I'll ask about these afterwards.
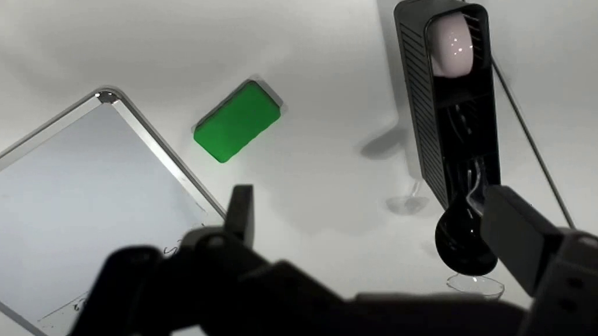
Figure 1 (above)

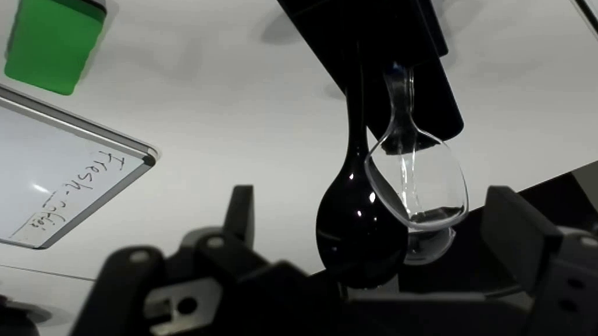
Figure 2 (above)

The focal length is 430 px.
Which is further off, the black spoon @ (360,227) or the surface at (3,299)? surface at (3,299)
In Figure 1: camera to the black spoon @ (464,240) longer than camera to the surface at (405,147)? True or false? False.
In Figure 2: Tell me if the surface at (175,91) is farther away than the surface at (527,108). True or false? False.
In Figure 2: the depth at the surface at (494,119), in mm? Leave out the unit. 504
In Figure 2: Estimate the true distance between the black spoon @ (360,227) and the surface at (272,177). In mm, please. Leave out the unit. 335
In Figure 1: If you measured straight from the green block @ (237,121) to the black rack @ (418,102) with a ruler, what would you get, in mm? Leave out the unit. 218
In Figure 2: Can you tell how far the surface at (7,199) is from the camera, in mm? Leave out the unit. 559
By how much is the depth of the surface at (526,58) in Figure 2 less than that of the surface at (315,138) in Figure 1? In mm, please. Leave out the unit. 147
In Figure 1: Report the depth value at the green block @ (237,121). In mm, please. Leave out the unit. 524
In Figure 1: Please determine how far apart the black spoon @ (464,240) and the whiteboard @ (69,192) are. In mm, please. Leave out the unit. 481
